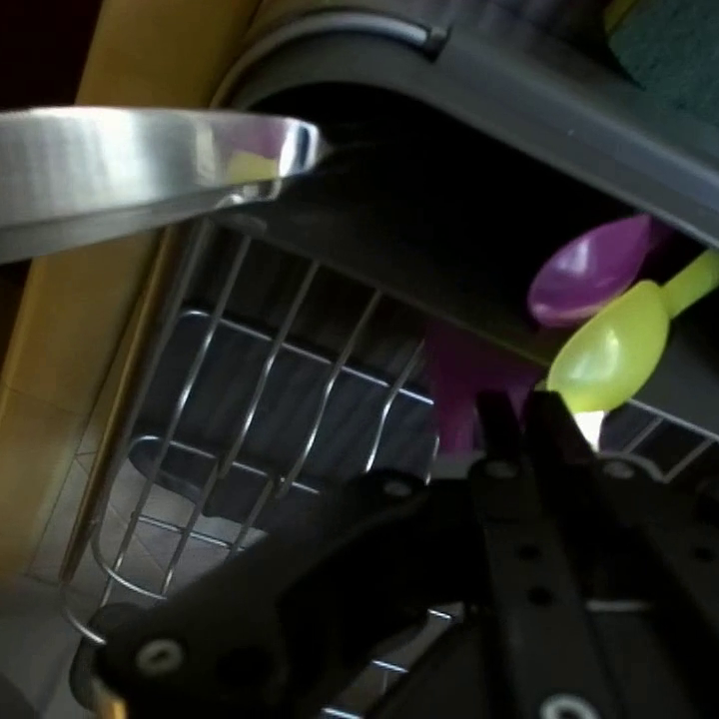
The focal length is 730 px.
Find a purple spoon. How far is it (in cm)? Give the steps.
Position in the image: (590, 268)
Opposite edges: (534, 315), (655, 219)
Size in pixels = √((655 - 534)² + (315 - 219)²) = 154 px
Real size ≈ 3.8 cm
Distance from the camera = focal length × real size / size in pixels = 730 × 3.8 / 154 = 18.0 cm
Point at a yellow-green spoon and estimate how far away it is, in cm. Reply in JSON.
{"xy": [608, 358], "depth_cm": 18.2}
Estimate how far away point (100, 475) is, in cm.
30.7
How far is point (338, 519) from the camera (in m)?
0.111
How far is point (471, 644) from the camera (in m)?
0.089
